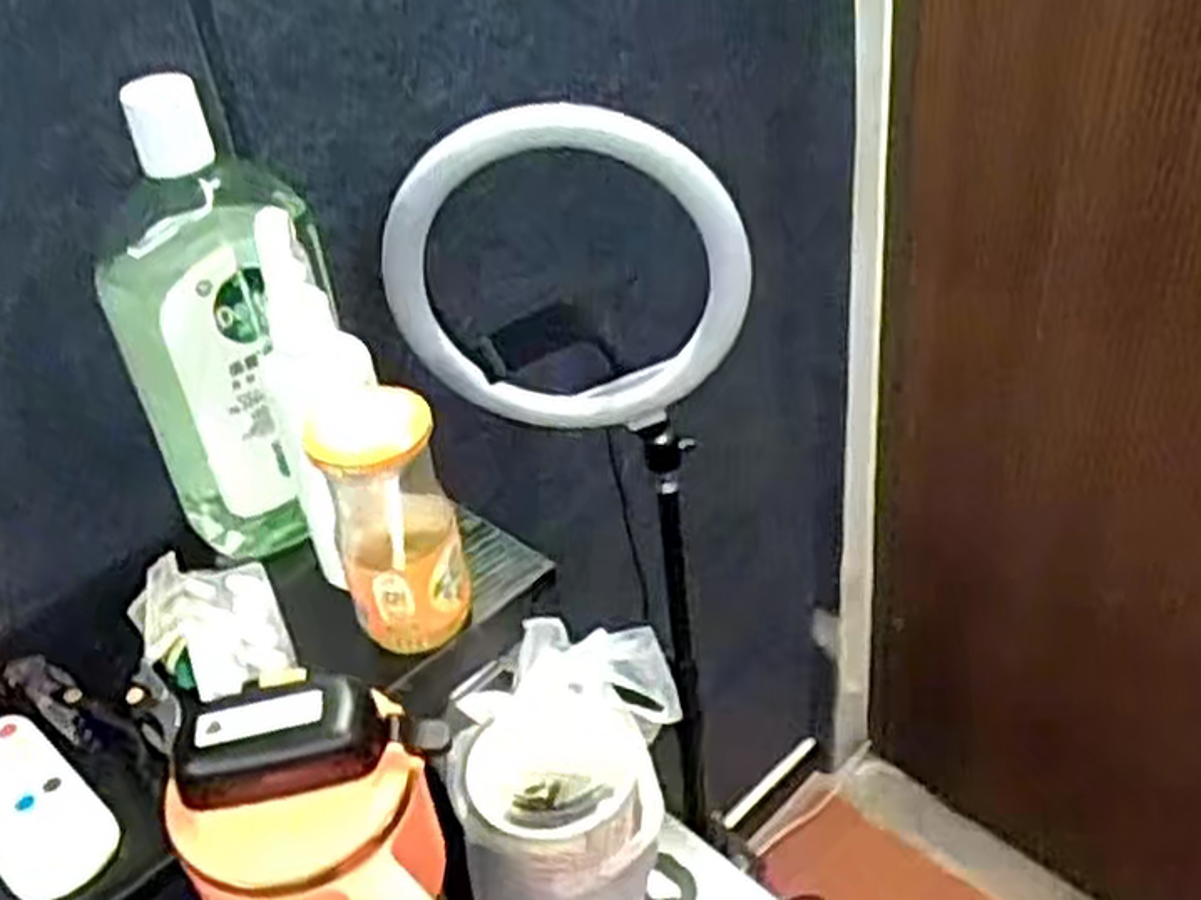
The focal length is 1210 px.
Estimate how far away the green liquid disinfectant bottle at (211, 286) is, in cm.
63.1
